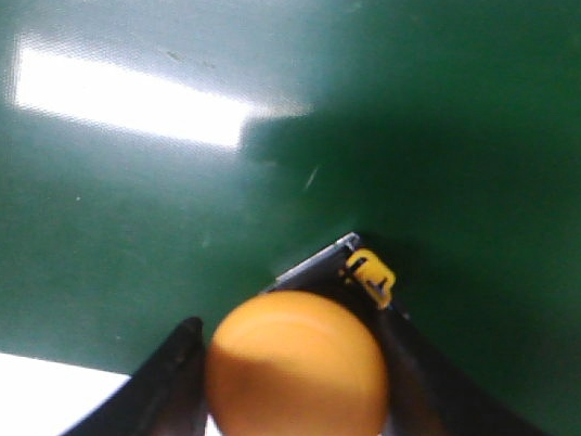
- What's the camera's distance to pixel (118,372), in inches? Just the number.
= 7.4
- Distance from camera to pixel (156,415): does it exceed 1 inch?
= Yes.
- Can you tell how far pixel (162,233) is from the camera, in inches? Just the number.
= 7.0
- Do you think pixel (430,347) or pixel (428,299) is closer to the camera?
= pixel (430,347)
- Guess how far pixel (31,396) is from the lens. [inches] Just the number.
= 7.7
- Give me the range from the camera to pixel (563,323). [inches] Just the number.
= 7.0
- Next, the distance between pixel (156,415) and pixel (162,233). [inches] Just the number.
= 4.2
